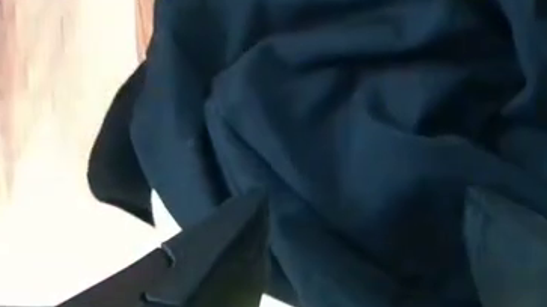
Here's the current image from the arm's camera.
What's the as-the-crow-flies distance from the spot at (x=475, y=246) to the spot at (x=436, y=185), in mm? 19 mm or so.
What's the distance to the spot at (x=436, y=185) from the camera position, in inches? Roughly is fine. About 4 in.
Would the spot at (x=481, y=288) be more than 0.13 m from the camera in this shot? No
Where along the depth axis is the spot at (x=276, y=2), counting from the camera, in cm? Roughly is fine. Its depth is about 13 cm.
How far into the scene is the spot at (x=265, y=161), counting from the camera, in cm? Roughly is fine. 12 cm from the camera.
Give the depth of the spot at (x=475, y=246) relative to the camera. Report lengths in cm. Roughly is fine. Roughly 10 cm.
